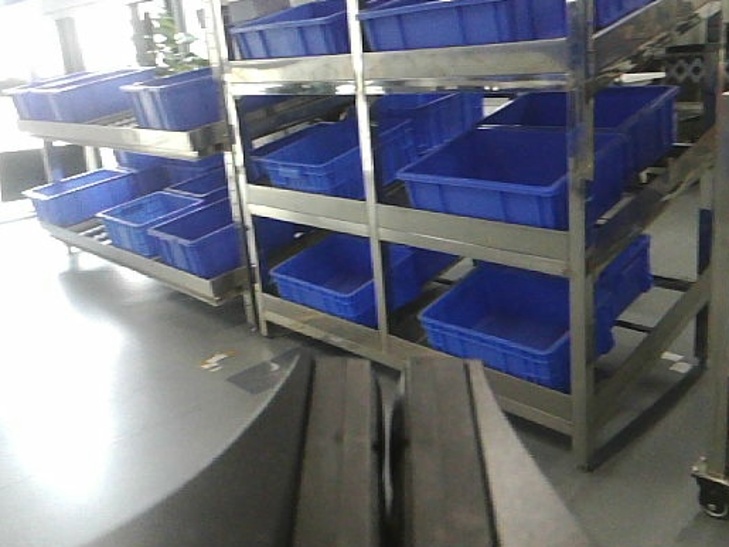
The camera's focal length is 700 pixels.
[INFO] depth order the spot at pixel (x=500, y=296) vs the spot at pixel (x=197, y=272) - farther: the spot at pixel (x=197, y=272)
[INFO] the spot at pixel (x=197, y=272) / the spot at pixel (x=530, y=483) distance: 253cm
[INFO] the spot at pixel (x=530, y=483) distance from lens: 8cm
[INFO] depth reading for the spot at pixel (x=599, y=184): 160cm
